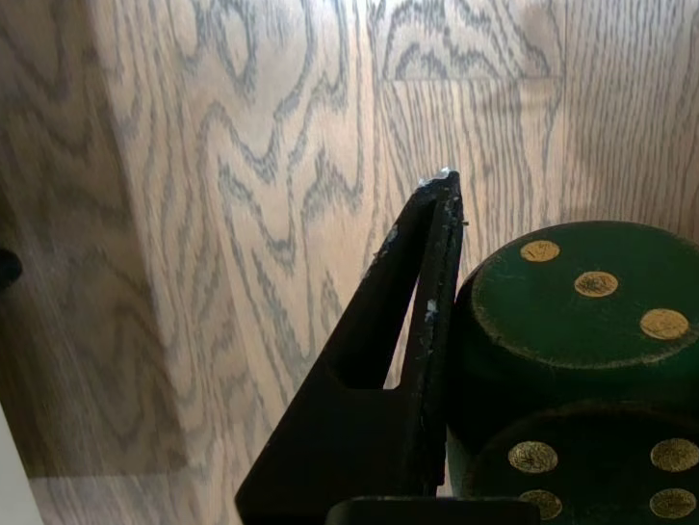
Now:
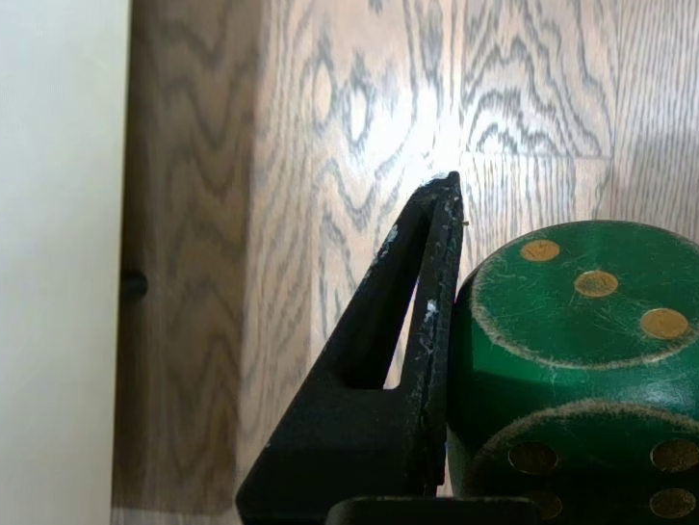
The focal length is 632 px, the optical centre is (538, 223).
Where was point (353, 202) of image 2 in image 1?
[253, 151]
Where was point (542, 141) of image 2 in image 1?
[477, 61]
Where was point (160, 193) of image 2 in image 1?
[0, 156]
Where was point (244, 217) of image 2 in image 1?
[119, 178]
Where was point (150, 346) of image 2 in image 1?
[47, 325]
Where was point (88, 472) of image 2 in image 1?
out of view
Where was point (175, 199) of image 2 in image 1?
[23, 163]
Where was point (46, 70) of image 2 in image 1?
out of view
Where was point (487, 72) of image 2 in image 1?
out of view
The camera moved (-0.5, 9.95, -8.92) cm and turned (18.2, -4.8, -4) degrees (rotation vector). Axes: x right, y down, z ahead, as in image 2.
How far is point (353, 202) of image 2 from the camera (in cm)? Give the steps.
In image 1: (253, 151)
Lens distortion: small
Corrected for the turn = (253, 151) rotated by (-18.2, 4.8, 4) degrees = (311, 335)
Shift in y = 335 - 202 = 133 px
Pixels from centre = 335 - 223 = 112 px
Depth = (focal length * move down - pixels from centre * move ahead) / shift = (632 * 9.95 - 112 * (-8.92)) / 133 = (6288.4 - (-999.04)) / 133 = 7287.44 / 133 = 54.8 cm
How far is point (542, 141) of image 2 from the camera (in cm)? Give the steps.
In image 1: (477, 61)
Lens distortion: small
Corrected for the turn = (477, 61) rotated by (-18.2, 4.8, 4) degrees = (536, 264)
Shift in y = 264 - 141 = 123 px
Pixels from centre = 264 - 223 = 41 px
Depth = (focal length * move down - pixels from centre * move ahead) / shift = (632 * 9.95 - 41 * (-8.92)) / 123 = (6288.4 - (-365.72)) / 123 = 6654.12 / 123 = 54.1 cm
